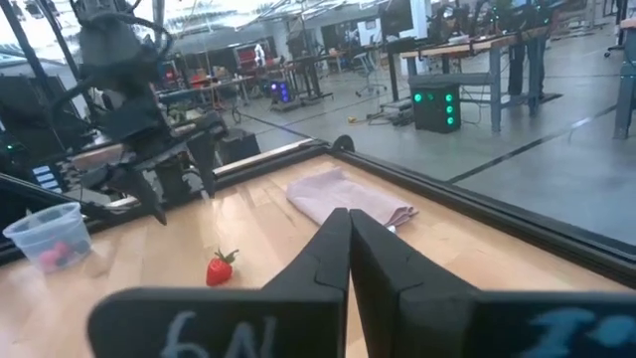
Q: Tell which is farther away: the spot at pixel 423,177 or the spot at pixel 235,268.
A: The spot at pixel 423,177 is more distant.
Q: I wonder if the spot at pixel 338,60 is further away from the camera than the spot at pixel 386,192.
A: yes
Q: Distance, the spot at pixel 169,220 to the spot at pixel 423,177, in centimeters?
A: Estimated: 49.4 centimetres.
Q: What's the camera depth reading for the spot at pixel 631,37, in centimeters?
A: I'd say 254.0 centimetres.
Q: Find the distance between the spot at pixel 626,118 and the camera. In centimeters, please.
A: The camera is 266.5 centimetres from the spot at pixel 626,118.
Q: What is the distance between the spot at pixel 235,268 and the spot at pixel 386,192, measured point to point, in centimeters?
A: 27.3 centimetres
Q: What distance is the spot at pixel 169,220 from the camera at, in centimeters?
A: 64.4 centimetres.
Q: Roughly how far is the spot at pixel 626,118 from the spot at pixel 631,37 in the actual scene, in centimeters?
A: They're about 64.1 centimetres apart.
